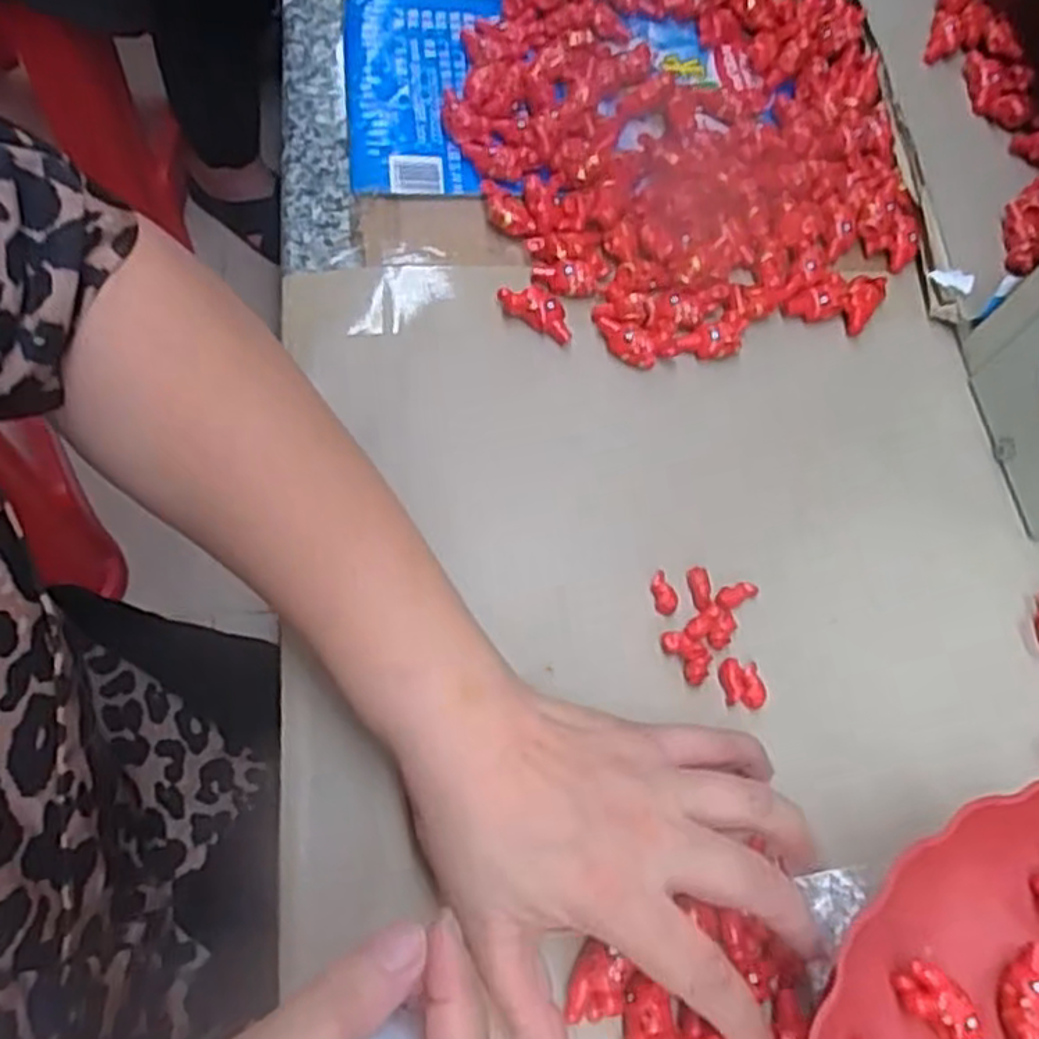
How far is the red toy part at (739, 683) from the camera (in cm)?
37.0
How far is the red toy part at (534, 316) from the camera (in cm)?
42.8
